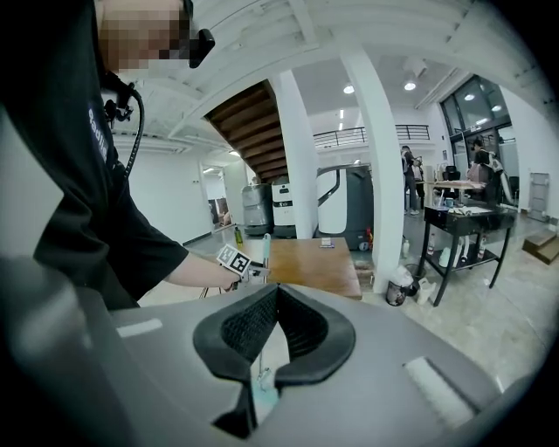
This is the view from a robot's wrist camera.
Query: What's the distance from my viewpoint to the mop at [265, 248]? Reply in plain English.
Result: The scene depth at the mop at [265, 248] is 0.52 meters.
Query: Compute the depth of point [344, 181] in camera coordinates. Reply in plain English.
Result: From where the picture was taken, point [344, 181] is about 1.39 meters away.
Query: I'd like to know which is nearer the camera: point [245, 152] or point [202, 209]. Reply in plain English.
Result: Weighing point [245, 152] against point [202, 209] for camera distance, the nearer is point [245, 152].
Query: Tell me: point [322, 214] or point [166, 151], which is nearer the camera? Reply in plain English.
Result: Depth-wise, of point [322, 214] and point [166, 151], the nearer is point [322, 214].
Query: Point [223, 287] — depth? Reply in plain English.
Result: Along the camera's viewing axis, point [223, 287] is 0.38 meters out.
